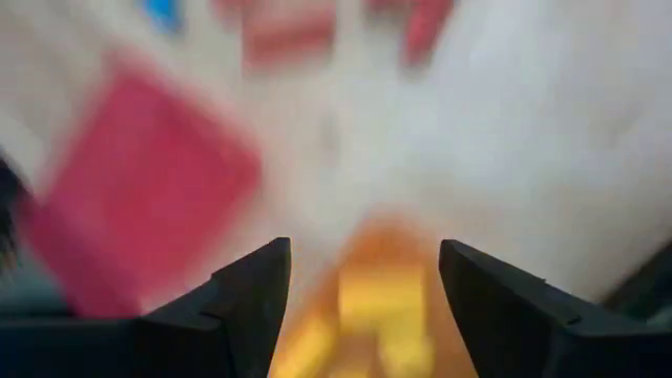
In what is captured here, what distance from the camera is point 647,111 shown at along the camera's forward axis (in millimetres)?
226

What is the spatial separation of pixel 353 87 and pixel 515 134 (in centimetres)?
12.9

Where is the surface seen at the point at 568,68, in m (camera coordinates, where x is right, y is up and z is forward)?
(0.163, 0.087, 0.237)

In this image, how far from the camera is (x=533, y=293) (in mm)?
68

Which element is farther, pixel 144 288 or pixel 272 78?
pixel 144 288

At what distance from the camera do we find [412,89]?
0.872 feet

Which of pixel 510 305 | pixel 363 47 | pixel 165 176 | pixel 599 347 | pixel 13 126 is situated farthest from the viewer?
pixel 13 126

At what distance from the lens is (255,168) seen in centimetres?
30.2

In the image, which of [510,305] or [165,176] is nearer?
[510,305]

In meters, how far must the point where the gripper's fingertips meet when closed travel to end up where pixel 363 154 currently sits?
0.175

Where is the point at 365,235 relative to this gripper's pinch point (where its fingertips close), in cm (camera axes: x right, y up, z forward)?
(1.2, -1.8, 16.9)

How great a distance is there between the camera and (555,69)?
0.785ft

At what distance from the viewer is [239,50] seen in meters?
0.304

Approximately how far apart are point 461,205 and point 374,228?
70mm

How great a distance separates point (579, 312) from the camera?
0.061m

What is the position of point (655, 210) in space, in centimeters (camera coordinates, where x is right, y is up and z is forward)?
(21.3, -1.3, 22.6)

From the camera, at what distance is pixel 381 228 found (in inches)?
10.80

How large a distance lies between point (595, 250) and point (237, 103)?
0.999 ft

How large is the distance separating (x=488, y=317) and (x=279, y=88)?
261mm

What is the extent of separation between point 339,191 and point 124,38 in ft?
0.888

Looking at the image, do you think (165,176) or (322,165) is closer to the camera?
(322,165)

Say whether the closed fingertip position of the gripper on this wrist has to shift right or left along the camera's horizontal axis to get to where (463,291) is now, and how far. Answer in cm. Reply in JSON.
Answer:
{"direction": "right", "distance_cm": 2.3}

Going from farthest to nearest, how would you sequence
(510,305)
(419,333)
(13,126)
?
(13,126) > (419,333) > (510,305)

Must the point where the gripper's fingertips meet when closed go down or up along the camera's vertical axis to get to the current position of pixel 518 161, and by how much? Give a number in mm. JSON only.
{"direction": "up", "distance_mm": 41}

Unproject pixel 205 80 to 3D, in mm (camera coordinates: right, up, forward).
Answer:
(-123, 103, 314)

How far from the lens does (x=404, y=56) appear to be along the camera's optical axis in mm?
267

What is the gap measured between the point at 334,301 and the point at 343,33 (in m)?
0.223
